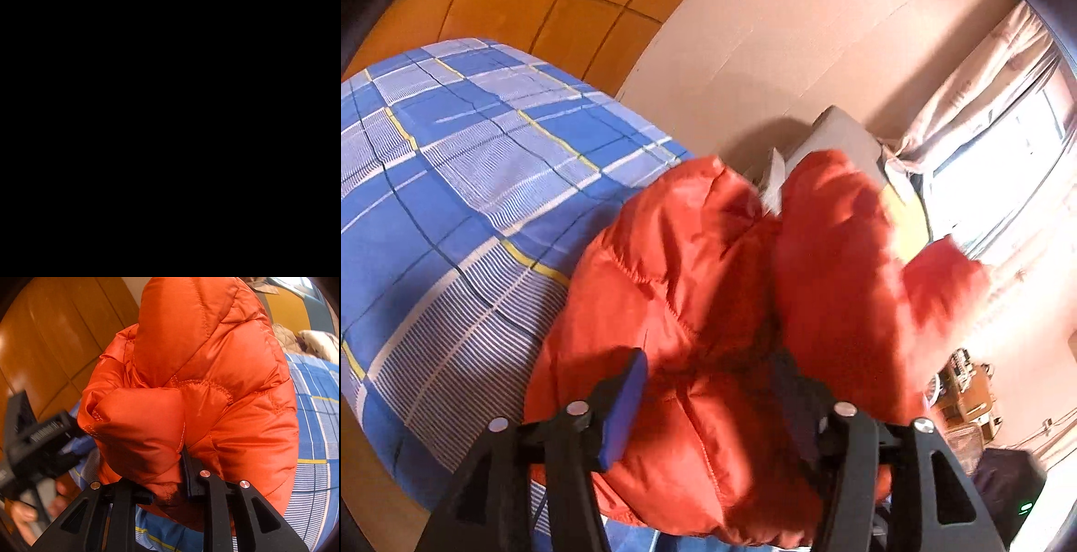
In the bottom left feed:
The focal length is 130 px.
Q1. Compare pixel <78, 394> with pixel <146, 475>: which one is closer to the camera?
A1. Pixel <146, 475>.

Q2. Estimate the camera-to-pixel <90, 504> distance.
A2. 0.049 meters.

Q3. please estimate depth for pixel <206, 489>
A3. 0.069 meters.

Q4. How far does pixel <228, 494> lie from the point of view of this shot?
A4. 0.064 meters.

